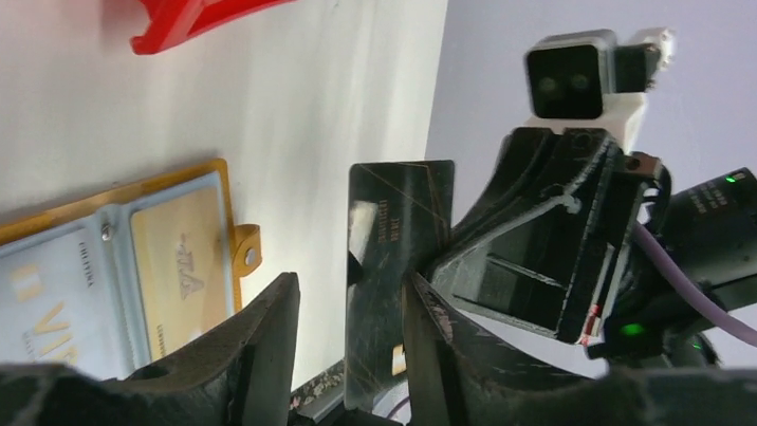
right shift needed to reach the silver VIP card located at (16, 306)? No
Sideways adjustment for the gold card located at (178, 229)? Left 3.1 in
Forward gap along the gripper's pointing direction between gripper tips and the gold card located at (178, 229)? Approx. 2.0 in
